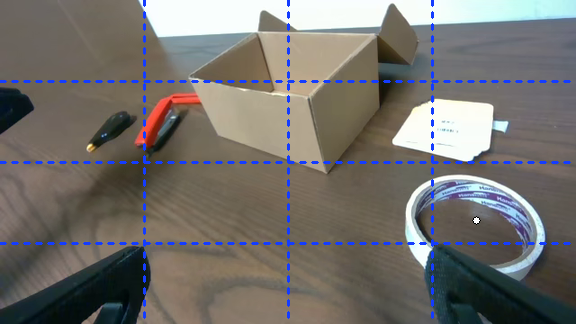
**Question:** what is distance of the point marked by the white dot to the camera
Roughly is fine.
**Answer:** The point marked by the white dot sits about 24 centimetres away.

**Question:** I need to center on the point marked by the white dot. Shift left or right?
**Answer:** Right for the point marked by the white dot.

